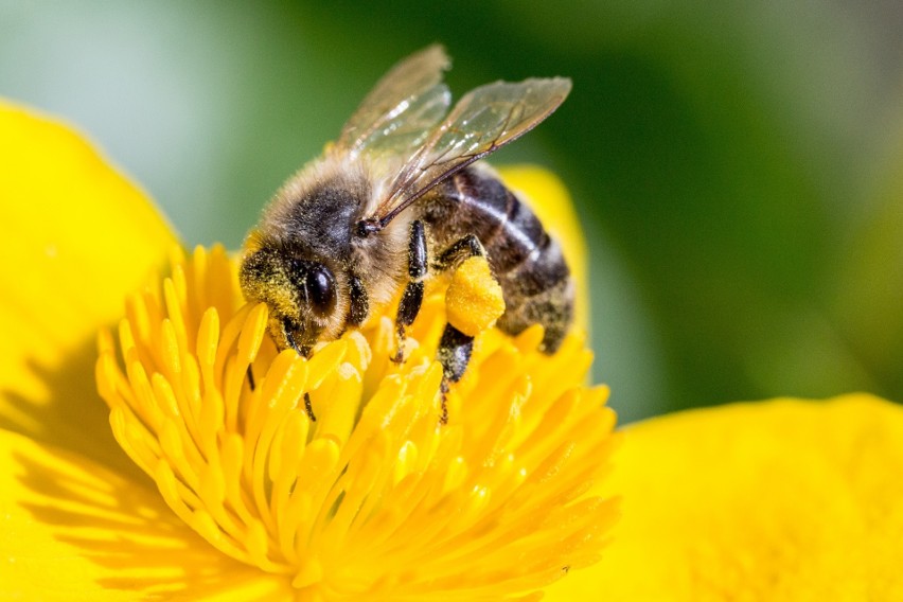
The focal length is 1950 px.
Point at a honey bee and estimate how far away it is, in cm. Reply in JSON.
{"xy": [408, 214], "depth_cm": 6.3}
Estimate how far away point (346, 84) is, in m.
0.087
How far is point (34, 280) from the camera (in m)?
0.068
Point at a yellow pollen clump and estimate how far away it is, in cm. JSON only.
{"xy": [474, 298], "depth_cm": 6.3}
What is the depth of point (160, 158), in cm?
8.3
